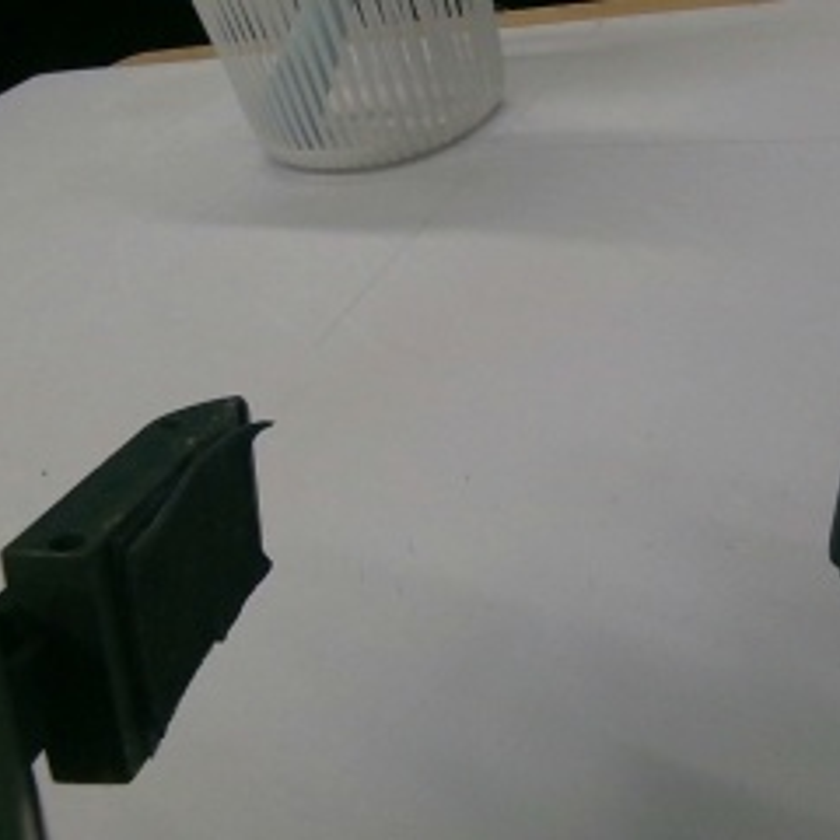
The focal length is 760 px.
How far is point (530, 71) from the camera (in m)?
0.38
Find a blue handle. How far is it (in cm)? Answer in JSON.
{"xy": [309, 61], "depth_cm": 30.0}
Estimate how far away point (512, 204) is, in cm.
28.3
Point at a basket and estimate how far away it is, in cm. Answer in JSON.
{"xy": [358, 78], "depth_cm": 30.4}
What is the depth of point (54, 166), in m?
0.45
